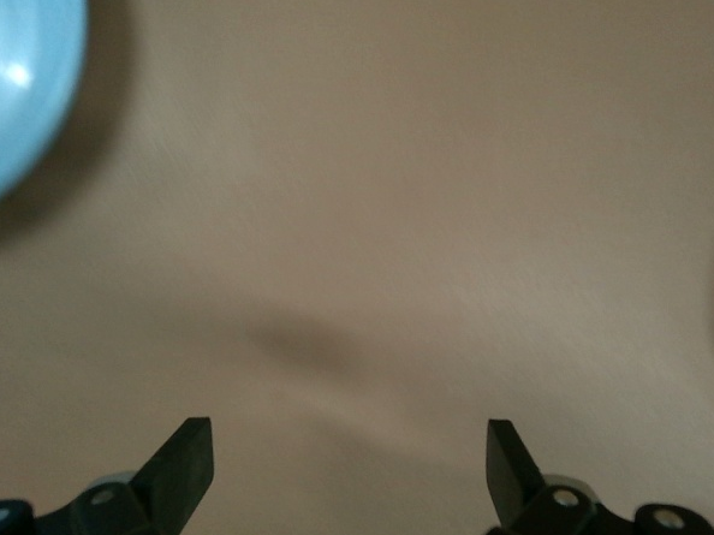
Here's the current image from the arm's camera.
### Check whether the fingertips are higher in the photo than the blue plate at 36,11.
no

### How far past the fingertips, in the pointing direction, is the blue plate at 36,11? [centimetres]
4.6

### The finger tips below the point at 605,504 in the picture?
no

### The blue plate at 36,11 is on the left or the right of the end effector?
left

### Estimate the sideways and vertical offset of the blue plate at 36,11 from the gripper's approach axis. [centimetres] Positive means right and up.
-13.4, 16.8

